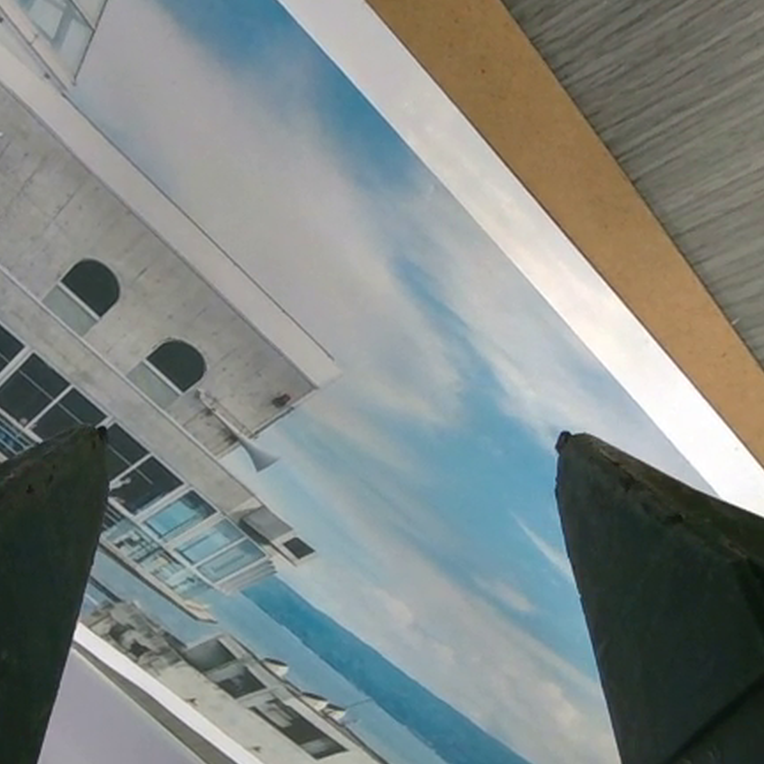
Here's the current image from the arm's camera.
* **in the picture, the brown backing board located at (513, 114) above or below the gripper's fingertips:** above
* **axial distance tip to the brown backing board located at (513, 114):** 6.7 centimeters
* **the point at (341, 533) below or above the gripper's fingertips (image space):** below
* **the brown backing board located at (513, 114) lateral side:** right
